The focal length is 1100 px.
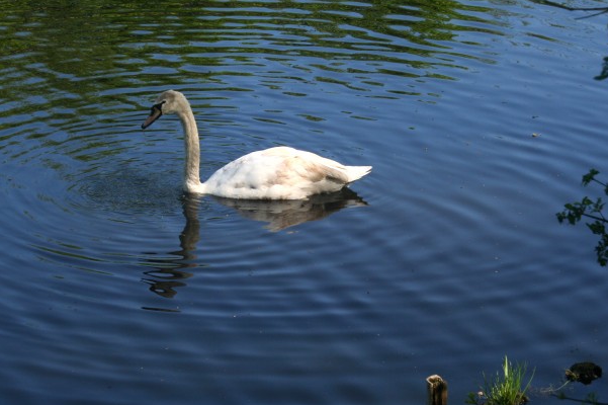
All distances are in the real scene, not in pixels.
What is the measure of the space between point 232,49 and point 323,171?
6292 millimetres

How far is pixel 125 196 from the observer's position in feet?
45.6

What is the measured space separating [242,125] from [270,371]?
7.16 m

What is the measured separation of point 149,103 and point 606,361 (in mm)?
9006

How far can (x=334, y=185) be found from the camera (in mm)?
14402

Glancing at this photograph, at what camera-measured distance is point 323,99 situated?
1756 centimetres

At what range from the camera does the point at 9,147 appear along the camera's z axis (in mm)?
15224

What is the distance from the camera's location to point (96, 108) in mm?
16888

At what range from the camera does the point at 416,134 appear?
16255mm

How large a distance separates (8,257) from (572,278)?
6.24m

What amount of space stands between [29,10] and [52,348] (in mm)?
12729

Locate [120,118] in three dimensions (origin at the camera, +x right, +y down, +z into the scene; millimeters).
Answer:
(-2778, -1266, 16544)

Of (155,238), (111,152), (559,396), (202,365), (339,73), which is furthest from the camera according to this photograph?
(339,73)

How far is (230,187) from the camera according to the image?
14280 mm

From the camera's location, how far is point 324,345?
34.7 ft

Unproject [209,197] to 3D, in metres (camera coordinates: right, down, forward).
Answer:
(-1.24, -0.06, 14.40)

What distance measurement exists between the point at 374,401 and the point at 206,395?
1477mm

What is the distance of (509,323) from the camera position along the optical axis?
1116 centimetres

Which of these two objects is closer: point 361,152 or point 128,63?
point 361,152

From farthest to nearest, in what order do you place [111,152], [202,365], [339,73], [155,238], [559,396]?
[339,73], [111,152], [155,238], [202,365], [559,396]

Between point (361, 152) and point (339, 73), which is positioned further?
point (339, 73)

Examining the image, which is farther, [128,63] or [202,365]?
[128,63]

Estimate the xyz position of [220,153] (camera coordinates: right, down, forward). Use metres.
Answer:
(-1.22, -0.72, 15.95)
